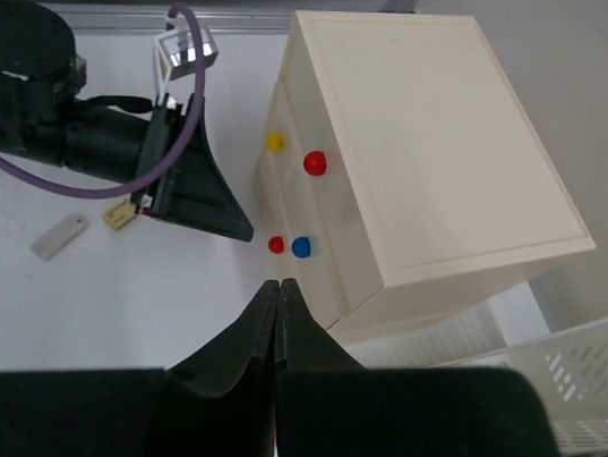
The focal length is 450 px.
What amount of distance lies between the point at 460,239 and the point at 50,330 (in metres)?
0.383

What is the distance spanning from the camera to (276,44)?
2.173 feet

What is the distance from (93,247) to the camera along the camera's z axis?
47.0cm

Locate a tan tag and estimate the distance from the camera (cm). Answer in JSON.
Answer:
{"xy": [121, 214], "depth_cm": 48.2}

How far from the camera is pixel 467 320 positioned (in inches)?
21.32

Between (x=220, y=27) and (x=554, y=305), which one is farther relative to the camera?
(x=220, y=27)

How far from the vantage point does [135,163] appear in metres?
0.341

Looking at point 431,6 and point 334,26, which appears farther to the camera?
point 431,6

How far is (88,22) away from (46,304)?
0.411 m

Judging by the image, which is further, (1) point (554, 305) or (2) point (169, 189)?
(1) point (554, 305)

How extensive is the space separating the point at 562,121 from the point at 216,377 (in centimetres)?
59.2

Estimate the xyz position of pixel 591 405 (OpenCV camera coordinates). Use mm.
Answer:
(269, 165, 417)

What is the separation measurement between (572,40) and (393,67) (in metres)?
0.308

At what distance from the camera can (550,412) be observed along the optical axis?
18.38 inches

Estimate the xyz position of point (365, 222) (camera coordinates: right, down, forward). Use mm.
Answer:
(38, -3, 280)

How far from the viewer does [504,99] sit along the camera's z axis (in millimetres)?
360

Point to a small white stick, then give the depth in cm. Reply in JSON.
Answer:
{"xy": [57, 237], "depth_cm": 45.7}

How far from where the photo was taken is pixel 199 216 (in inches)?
13.89

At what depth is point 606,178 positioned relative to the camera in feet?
1.635
